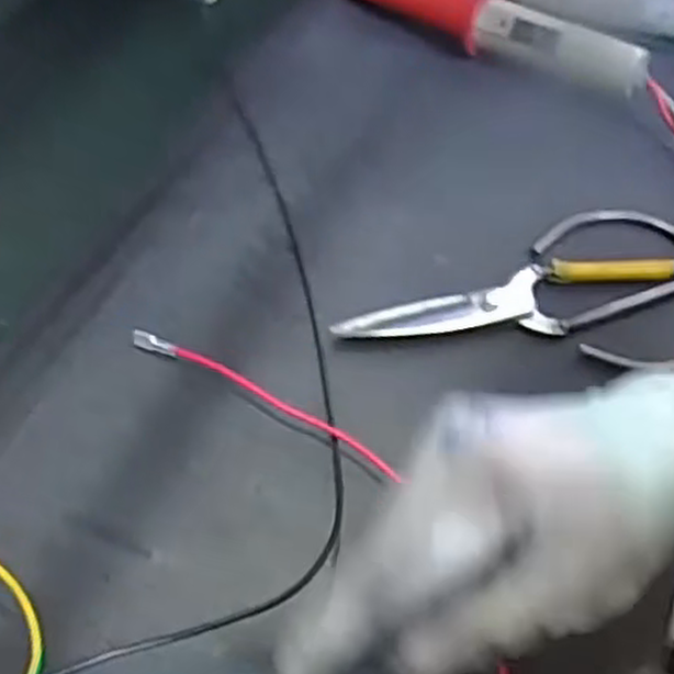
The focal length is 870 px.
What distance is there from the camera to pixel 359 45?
1.921ft

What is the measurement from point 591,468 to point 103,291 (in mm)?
294

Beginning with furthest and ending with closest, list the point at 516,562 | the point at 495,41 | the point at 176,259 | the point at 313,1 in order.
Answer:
1. the point at 313,1
2. the point at 495,41
3. the point at 176,259
4. the point at 516,562

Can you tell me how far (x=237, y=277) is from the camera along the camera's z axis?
46.7 cm

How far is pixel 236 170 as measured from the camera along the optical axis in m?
0.508

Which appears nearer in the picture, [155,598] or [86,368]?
[155,598]

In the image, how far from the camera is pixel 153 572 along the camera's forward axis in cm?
37.2

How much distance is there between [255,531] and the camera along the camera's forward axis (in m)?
0.381

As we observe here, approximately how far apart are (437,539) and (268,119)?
0.353m

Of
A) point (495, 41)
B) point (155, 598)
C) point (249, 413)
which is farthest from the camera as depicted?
point (495, 41)

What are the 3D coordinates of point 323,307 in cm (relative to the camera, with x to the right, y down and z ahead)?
(-0.7, -1.5, 45.3)

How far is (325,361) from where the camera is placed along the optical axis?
0.439 meters

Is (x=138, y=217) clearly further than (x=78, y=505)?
Yes

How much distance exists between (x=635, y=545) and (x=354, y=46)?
421 millimetres

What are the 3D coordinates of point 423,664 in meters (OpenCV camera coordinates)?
(0.026, 0.099, 0.260)

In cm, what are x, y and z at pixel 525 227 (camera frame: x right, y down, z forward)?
(10.6, -6.1, 49.3)

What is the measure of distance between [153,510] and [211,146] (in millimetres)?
233

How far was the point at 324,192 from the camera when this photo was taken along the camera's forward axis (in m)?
0.500

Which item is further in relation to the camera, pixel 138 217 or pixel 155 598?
pixel 138 217

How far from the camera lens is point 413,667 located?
26.0cm

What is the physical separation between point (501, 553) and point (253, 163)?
0.326 meters

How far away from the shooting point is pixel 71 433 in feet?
1.345
